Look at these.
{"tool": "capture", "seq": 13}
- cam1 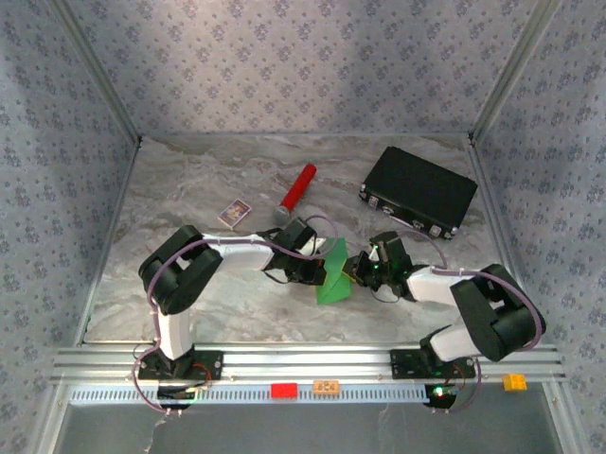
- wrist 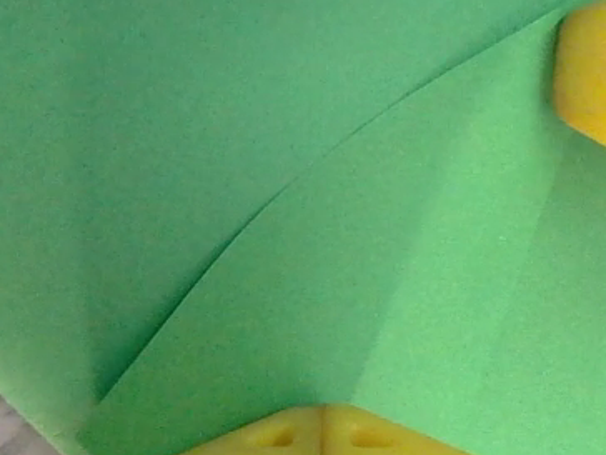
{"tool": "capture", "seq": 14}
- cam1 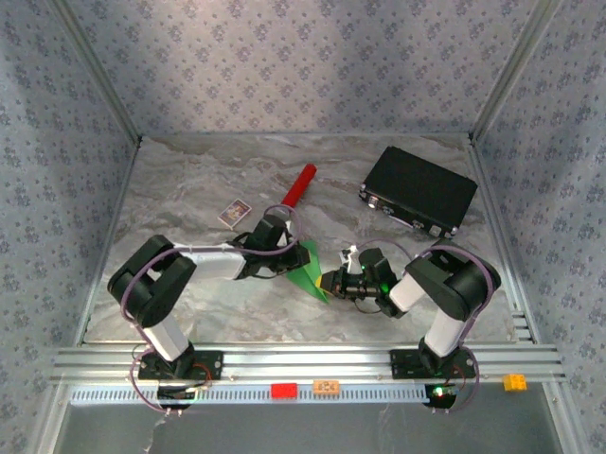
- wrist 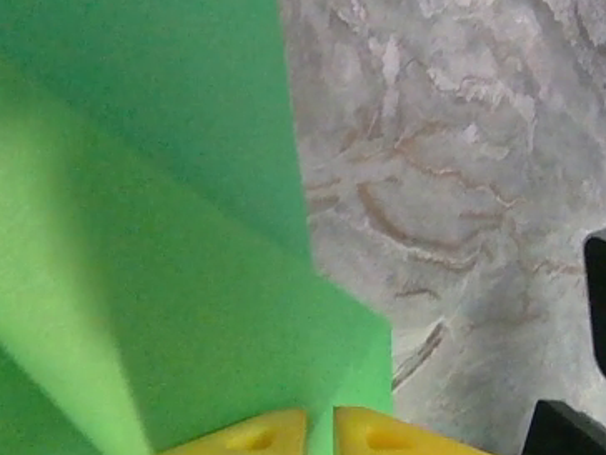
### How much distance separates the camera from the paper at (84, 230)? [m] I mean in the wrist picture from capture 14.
0.084

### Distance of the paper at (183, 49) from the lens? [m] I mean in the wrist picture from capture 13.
0.068

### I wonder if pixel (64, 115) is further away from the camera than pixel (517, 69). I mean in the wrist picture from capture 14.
Nope

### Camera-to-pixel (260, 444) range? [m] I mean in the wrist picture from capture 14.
0.082

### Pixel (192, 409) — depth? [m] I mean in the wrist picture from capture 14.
0.099

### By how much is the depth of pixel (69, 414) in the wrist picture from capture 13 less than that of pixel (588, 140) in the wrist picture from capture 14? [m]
0.139

